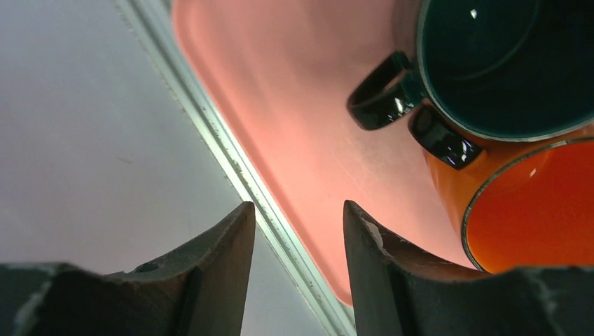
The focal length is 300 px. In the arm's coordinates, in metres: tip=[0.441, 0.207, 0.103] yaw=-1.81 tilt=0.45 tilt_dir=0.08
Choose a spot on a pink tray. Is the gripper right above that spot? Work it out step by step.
Pink tray: at (281, 55)
Where the gripper would land: (315, 142)
Offset right in the picture ~ -0.023 m
Offset up in the picture ~ 0.061 m
Picture right, in the arm's axes = (cos(yaw), sin(yaw)) = (cos(-1.81), sin(-1.81)) = (-0.237, -0.972)
Picture up, in the arm's axes = (-sin(yaw), cos(yaw)) = (0.972, -0.237)
Move = offset right * picture right + offset up * picture up = -0.023 * (-0.237, -0.972) + 0.061 * (0.972, -0.237) = (0.065, 0.008) m
New position = tip + move = (0.441, 0.207) + (0.065, 0.008) = (0.506, 0.215) m
Length of the move = sqrt(0.065**2 + 0.008**2) = 0.065 m
Lined up (within 0.02 m)? 0.065 >= 0.02, so no
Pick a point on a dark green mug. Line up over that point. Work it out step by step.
Dark green mug: at (500, 66)
Where the gripper would land: (315, 142)
Offset right in the picture ~ 0.113 m
Offset up in the picture ~ 0.056 m
Picture right, in the arm's axes = (cos(yaw), sin(yaw)) = (cos(-1.81), sin(-1.81)) = (-0.237, -0.972)
Picture up, in the arm's axes = (-sin(yaw), cos(yaw)) = (0.972, -0.237)
Move = offset right * picture right + offset up * picture up = 0.113 * (-0.237, -0.972) + 0.056 * (0.972, -0.237) = (0.028, -0.123) m
New position = tip + move = (0.441, 0.207) + (0.028, -0.123) = (0.469, 0.084) m
Length of the move = sqrt(0.028**2 + (-0.123)**2) = 0.126 m
Lined up to begin with (within 0.02 m)? 0.126 >= 0.02, so no
